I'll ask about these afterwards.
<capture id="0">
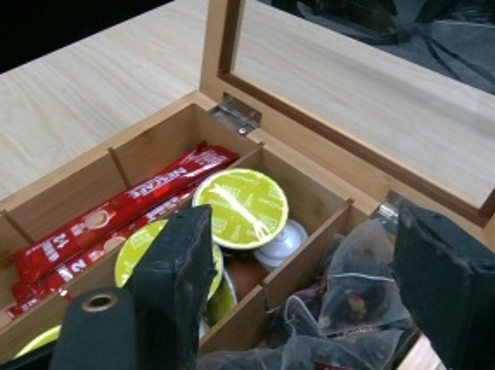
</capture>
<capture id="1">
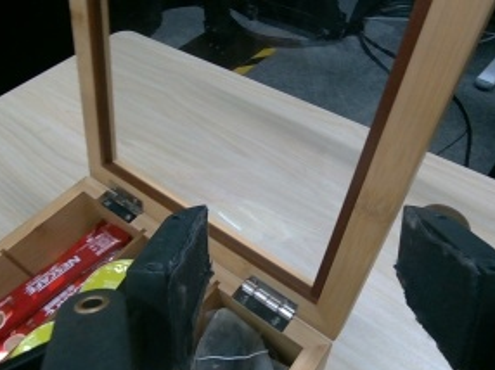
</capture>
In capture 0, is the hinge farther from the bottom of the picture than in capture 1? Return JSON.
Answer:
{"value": "yes"}
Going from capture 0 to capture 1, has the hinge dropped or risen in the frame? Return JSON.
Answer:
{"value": "dropped"}
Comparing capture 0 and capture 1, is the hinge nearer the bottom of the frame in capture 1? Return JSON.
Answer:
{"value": "yes"}
